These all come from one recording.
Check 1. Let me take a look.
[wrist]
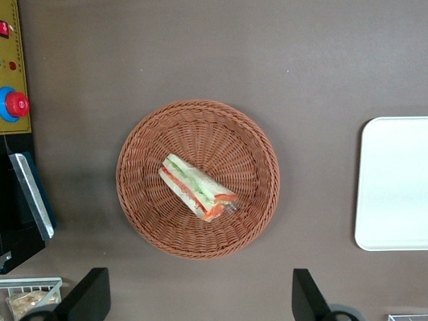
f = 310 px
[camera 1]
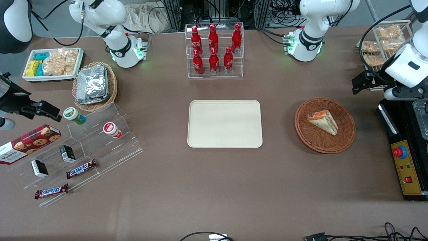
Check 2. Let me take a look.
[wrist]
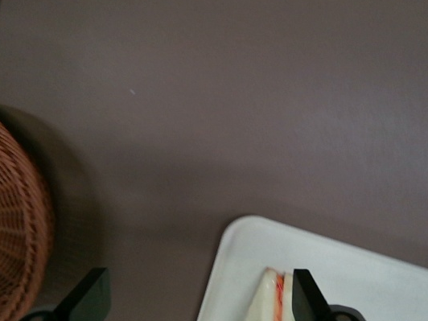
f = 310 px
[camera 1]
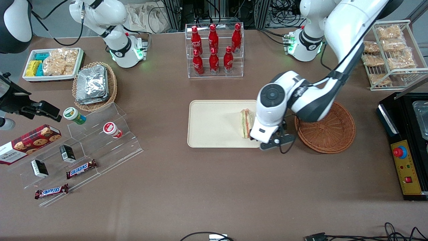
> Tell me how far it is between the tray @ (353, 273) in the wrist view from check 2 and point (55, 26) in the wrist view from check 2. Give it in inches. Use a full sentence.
The direct distance between the tray @ (353, 273) in the wrist view from check 2 and point (55, 26) in the wrist view from check 2 works out to 16.2 inches.
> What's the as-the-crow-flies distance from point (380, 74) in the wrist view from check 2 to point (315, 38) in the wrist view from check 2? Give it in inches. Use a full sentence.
Point (315, 38) in the wrist view from check 2 lies at a distance from point (380, 74) in the wrist view from check 2 of about 2.9 inches.
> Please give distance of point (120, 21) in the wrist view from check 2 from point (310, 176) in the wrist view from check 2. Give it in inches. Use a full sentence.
The distance separating point (120, 21) in the wrist view from check 2 and point (310, 176) in the wrist view from check 2 is roughly 10.1 inches.
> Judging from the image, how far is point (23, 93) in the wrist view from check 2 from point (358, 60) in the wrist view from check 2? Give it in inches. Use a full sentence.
The distance from point (23, 93) in the wrist view from check 2 to point (358, 60) in the wrist view from check 2 is 14.2 inches.
